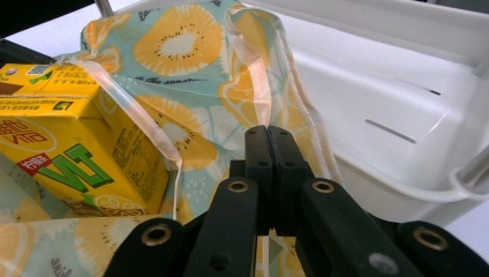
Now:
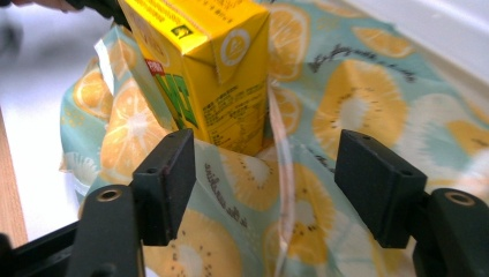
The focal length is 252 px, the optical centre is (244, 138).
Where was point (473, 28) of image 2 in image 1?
[306, 66]
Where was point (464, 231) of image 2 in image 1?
on the gripper
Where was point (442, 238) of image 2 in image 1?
on the gripper
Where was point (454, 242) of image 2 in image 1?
on the gripper
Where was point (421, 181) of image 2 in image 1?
on the gripper
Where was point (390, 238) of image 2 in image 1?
on the gripper
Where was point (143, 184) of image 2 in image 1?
on the gripper
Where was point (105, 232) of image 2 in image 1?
on the gripper
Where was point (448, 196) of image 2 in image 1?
on the gripper
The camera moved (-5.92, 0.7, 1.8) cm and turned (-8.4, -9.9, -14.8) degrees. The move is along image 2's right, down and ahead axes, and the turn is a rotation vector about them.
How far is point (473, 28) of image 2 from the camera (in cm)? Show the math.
In image 1: (306, 66)
Lens distortion: small
Corrected for the turn = (306, 66) rotated by (8.4, 9.9, 14.8) degrees = (383, 45)
Shift in x = 383 - 473 = -90 px
Pixels from centre = 383 - 244 = 139 px
Depth = (focal length * move right - pixels from centre * move ahead) / shift = (252 * (-5.92) - 139 * 1.8) / (-90) = (-1491.84 - 250.2) / (-90) = -1742.04 / (-90) = 19.4 cm
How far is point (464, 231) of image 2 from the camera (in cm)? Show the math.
In image 1: it moves with the camera, so can't triangulate
Depth ≈ 5.3 cm
